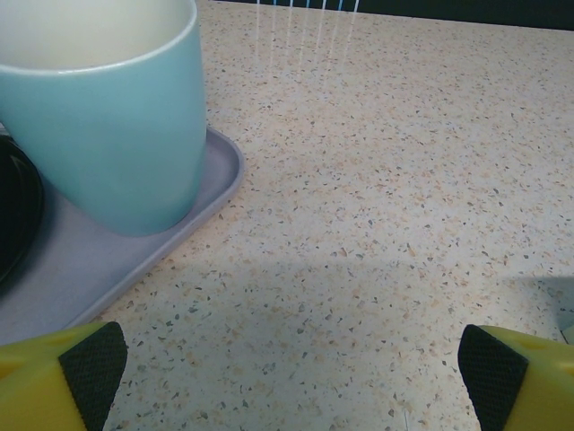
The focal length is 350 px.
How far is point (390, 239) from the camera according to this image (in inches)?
8.14

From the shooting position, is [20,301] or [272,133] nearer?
[20,301]

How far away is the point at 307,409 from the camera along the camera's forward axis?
0.487 ft

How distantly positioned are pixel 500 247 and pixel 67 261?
0.798ft

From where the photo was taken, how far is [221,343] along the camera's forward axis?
16.2 cm

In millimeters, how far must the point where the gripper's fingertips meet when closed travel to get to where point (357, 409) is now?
81

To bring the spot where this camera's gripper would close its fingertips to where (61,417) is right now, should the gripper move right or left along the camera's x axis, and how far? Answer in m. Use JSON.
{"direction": "left", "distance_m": 0.046}

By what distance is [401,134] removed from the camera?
0.880 feet

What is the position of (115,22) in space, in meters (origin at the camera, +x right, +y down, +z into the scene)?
(-0.077, -0.086, 0.154)

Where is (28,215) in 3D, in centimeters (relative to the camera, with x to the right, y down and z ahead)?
(-13.0, 0.0, 17.4)

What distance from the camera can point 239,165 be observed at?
8.42 inches

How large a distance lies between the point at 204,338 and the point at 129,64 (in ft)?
0.388

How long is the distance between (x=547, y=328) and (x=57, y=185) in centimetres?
25.0

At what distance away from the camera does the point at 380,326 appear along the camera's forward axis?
17.4 cm

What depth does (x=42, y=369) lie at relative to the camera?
6.6 centimetres

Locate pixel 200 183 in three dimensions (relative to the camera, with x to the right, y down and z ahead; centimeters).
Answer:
(-5.3, -1.9, 21.4)

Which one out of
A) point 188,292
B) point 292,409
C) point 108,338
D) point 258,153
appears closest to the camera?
point 108,338

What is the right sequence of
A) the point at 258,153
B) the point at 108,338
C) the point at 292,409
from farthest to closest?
the point at 258,153 > the point at 292,409 > the point at 108,338

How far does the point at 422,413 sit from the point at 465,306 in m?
0.061

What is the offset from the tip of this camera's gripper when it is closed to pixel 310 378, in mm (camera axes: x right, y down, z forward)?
(9, 39, 63)

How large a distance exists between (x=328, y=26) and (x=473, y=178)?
23.2cm

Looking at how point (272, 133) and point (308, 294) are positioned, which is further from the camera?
point (272, 133)

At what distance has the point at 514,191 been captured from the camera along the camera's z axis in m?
0.240

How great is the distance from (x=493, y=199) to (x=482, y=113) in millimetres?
101

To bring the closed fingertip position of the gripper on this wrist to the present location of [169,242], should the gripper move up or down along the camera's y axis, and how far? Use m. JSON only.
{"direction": "up", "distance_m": 0.020}

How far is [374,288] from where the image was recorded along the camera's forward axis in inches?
7.33

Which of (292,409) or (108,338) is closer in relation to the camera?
(108,338)
